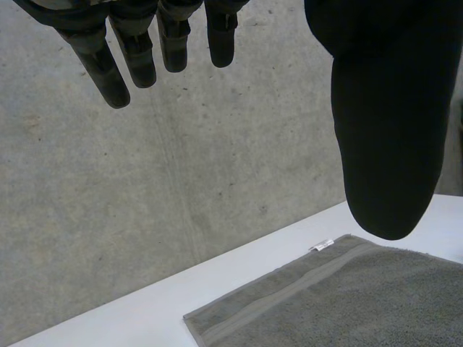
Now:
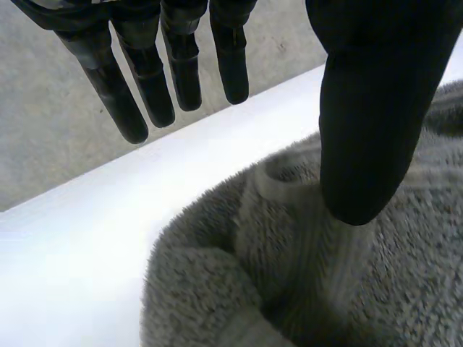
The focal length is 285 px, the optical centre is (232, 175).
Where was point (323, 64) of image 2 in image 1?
[295, 223]
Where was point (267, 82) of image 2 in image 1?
[249, 237]
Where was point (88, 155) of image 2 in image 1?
[77, 300]
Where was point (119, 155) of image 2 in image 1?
[106, 301]
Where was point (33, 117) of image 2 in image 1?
[34, 264]
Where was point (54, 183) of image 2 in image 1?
[33, 330]
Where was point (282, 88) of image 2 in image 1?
[262, 245]
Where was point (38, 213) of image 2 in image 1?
out of view
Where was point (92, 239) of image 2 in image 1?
out of view
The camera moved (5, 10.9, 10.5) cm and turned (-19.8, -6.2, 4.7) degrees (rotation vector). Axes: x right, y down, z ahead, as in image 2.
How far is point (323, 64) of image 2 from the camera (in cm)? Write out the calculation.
In image 1: (295, 223)
Lens distortion: small
Without the rotation = (295, 223) rotated by (19.8, 6.2, -4.7) degrees = (329, 117)
Shift in y = 117 - 64 = 53 px
Pixels from centre = 117 - 175 = -58 px
Depth = (focal length × move down - pixels from centre × move ahead) / shift = (285 × 10.9 - (-58) × 10.5) / 53 = (3106.5 - (-609)) / 53 = 3715.5 / 53 = 70.1 cm
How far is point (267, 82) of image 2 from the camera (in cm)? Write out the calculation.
In image 1: (249, 237)
Lens distortion: small
Without the rotation = (249, 237) rotated by (19.8, 6.2, -4.7) degrees = (281, 135)
Shift in y = 135 - 82 = 53 px
Pixels from centre = 135 - 175 = -40 px
Depth = (focal length × move down - pixels from centre × move ahead) / shift = (285 × 10.9 - (-40) × 10.5) / 53 = (3106.5 - (-420)) / 53 = 3526.5 / 53 = 66.5 cm
